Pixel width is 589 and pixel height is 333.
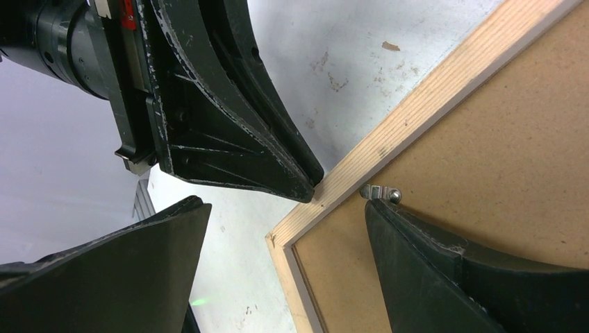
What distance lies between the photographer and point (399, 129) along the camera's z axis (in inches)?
5.28

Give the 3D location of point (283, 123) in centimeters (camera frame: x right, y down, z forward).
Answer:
(-0.5, -2.3, 16.2)

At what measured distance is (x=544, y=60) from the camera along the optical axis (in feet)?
0.33

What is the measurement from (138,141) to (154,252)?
83 mm

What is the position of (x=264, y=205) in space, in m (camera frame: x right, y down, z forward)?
(-0.023, 0.033, 0.251)

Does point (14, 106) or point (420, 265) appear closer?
point (420, 265)

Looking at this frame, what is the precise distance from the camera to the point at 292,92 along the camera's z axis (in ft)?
0.75

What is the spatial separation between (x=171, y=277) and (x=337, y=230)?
0.10m

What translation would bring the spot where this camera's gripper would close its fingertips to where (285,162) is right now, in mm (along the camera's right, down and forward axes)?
(-1, -20, 4)

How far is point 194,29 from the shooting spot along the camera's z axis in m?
0.12

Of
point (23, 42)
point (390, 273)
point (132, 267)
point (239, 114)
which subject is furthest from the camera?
point (23, 42)

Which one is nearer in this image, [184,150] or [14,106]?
[184,150]

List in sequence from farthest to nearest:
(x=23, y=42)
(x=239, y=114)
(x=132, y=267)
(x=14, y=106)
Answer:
(x=14, y=106) → (x=23, y=42) → (x=239, y=114) → (x=132, y=267)

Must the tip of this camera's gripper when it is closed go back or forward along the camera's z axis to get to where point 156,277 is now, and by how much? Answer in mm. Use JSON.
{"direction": "back", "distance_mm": 54}

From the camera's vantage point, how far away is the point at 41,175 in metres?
0.49

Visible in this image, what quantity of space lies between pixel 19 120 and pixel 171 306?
49.8cm

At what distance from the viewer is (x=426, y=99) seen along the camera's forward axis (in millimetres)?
125

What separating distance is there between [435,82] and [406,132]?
2.3cm

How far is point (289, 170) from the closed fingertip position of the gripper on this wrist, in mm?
17

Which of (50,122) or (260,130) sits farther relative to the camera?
(50,122)

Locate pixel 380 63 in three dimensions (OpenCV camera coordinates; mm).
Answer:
(49, -57, 166)

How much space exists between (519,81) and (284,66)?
6.43 inches

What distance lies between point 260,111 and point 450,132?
0.301ft

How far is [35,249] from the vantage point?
53.7 centimetres

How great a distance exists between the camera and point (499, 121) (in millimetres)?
112

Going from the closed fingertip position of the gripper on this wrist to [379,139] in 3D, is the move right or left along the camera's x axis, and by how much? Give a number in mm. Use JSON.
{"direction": "right", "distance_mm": 44}

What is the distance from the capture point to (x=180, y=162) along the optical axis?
16.7 centimetres
